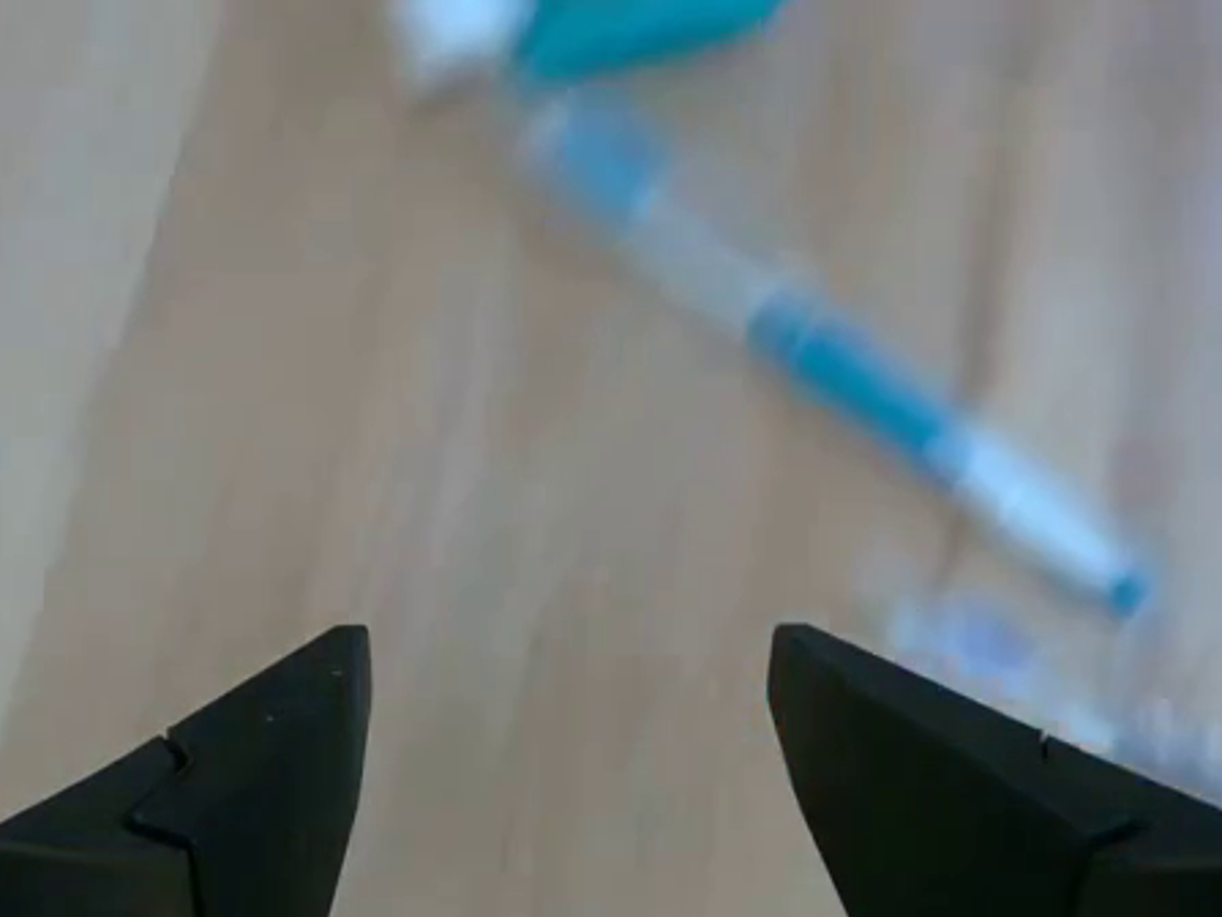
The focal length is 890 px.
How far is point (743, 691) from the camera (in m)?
0.191
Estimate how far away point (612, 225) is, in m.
0.197
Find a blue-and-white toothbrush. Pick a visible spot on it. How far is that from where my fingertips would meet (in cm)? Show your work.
Where the fingertips would meet: pixel (569, 654), depth ~ 11.0 cm
Blue-and-white toothbrush: pixel (598, 151), depth ~ 19.8 cm
Ahead = object depth - fingertip depth = 19.8 - 11.0 = 8.8 cm
Right of the fingertips ~ 1.5 cm
Down from the fingertips ~ -9.7 cm
Total distance = sqrt(ahead**2 + right**2 + down**2) = sqrt(8.8**2 + 1.5**2 + (-9.7)**2) = 13.2 cm
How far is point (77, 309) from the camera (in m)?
0.170
